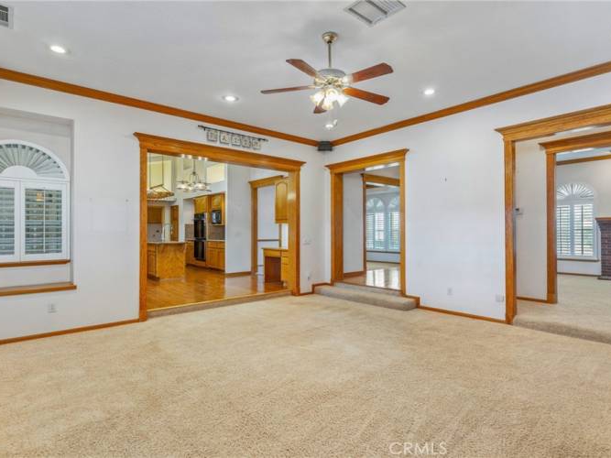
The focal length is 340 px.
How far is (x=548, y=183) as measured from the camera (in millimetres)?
5519

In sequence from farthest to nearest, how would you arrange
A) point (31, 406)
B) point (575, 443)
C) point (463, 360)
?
point (463, 360) → point (31, 406) → point (575, 443)

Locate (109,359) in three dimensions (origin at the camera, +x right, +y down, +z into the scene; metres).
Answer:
(-1.93, 1.29, 3.40)

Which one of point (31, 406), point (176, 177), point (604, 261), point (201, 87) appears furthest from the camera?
point (176, 177)

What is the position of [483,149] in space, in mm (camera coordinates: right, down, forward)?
(2541, -1131, 4763)

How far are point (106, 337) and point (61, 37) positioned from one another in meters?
3.22

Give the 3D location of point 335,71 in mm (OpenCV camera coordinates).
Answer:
(282, -1446, 3112)

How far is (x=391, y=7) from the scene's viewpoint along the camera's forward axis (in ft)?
9.03

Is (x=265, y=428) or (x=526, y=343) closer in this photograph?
(x=265, y=428)

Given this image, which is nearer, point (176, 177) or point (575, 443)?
point (575, 443)

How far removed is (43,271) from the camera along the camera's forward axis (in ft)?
14.6

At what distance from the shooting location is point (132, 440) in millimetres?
2097

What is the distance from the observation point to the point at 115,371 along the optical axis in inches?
123

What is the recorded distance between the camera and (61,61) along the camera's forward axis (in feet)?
12.3

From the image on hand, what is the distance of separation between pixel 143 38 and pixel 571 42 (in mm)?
4169

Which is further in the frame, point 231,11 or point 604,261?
point 604,261

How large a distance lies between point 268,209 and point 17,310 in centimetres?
623

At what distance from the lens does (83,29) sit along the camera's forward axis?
3171mm

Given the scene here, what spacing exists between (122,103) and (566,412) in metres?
5.76

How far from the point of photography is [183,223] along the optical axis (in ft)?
38.6

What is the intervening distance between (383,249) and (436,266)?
7.35 metres

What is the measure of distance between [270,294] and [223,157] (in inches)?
104

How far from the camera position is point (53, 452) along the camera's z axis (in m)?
2.00
